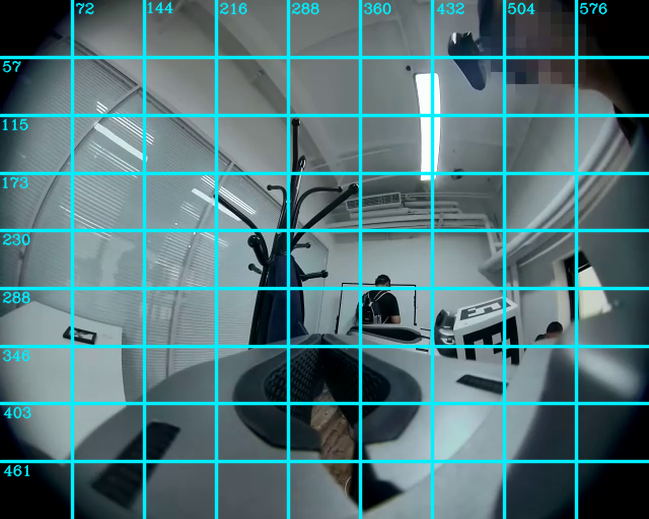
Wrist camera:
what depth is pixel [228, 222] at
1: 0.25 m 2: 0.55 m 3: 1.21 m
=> 3
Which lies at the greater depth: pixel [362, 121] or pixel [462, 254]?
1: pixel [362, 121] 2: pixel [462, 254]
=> 2
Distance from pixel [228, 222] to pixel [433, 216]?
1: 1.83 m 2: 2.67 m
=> 2
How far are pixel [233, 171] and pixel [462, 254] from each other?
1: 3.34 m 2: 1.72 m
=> 1
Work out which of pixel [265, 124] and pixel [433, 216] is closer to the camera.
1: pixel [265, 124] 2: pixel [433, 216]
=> 1
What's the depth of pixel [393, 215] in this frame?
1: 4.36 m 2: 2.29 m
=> 2
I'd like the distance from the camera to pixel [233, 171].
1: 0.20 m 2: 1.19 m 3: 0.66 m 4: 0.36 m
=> 2
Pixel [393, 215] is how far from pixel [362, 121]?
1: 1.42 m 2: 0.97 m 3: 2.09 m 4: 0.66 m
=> 1
